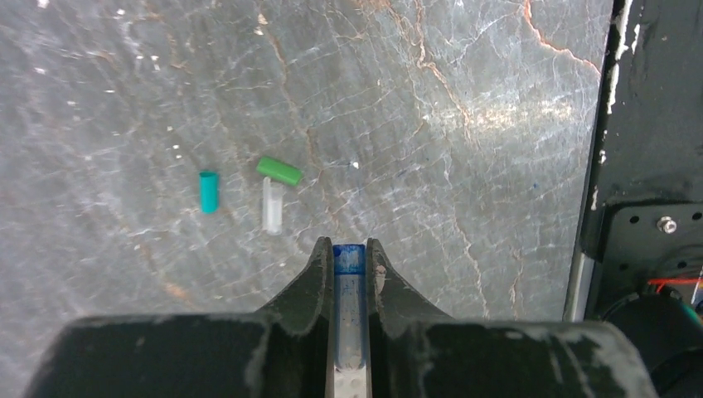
The distance between the lens and the surface at x=611, y=75 is 0.222 meters.
The distance between the lens and the surface at x=485, y=244 is 0.276 meters.
The distance between the lens and the surface at x=310, y=127 is 0.248 meters.
The distance between the lens and the surface at x=526, y=52 is 0.220 meters.
The distance between the lens and the surface at x=341, y=96 is 0.238 meters.
The distance between the lens and the surface at x=543, y=257 is 0.277 meters.
The vector from the surface at x=485, y=244 to the surface at x=310, y=127 has a length of 0.159 meters.
From the viewpoint of this photo, the surface at x=229, y=175 is 0.267 meters away.
